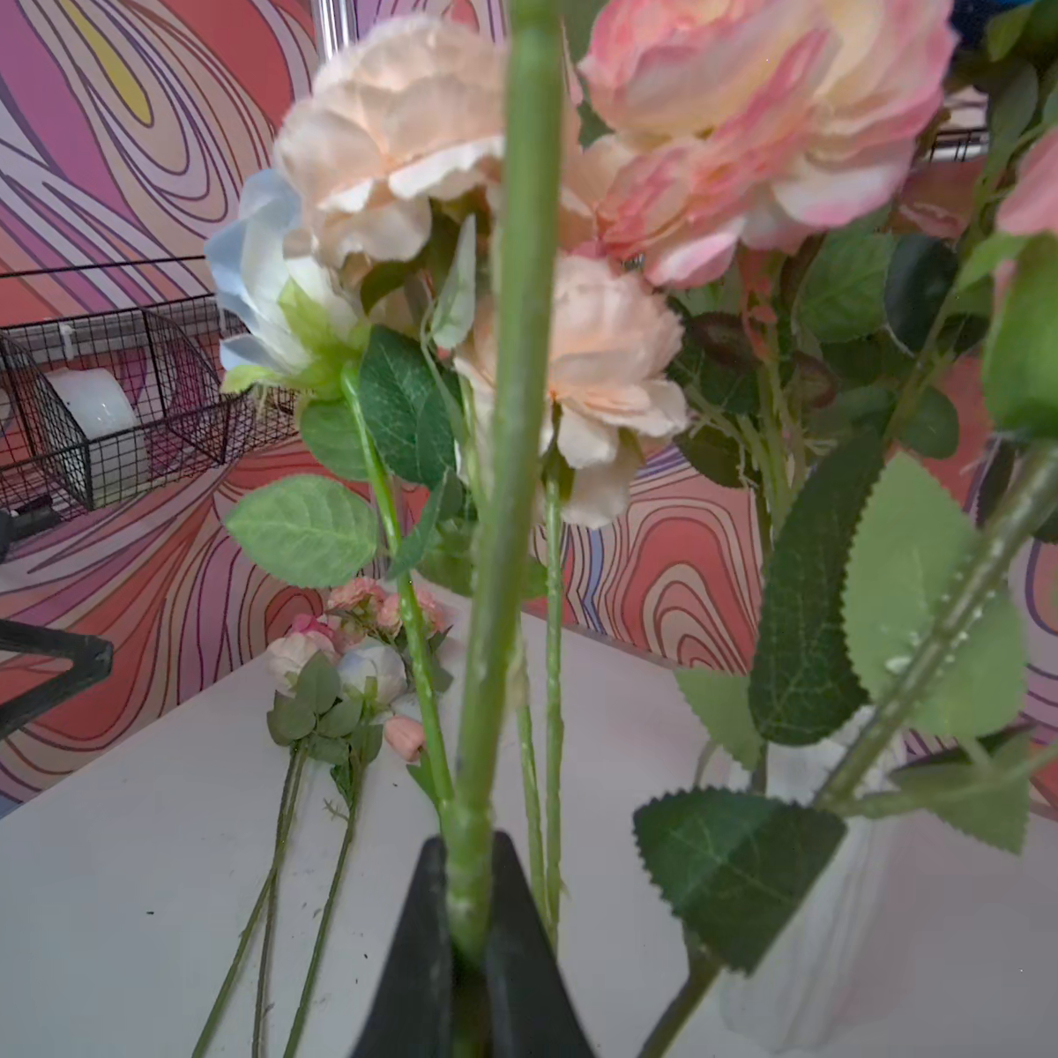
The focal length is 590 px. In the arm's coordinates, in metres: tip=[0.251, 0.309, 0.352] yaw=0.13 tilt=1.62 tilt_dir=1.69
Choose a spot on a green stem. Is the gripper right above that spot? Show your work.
Green stem: pixel (1054, 468)
Spot straight below the gripper: below the image
Offset right in the image: about 0.105 m
Offset up in the image: about 0.028 m
Image right, in the arm's axes = (cos(yaw), sin(yaw)) = (cos(0.13), sin(0.13)) = (0.992, 0.130)
Image up, in the arm's axes = (-sin(yaw), cos(yaw)) = (-0.130, 0.992)
Move = offset right * image right + offset up * image up = 0.105 * (0.992, 0.130) + 0.028 * (-0.130, 0.992) = (0.101, 0.041) m
Goal = tip + move = (0.251, 0.309) + (0.101, 0.041) = (0.352, 0.350) m
Length of the move = sqrt(0.101^2 + 0.041^2) = 0.109 m
Lined up (within 0.02 m)? 0.109 >= 0.02, so no
